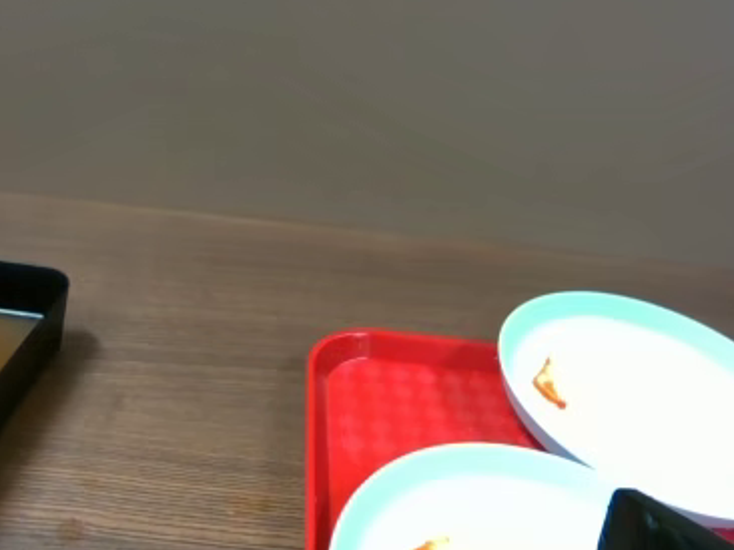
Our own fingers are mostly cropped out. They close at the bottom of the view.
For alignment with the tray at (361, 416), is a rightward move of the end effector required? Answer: yes
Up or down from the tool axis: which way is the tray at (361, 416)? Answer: down
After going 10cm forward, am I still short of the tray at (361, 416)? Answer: yes
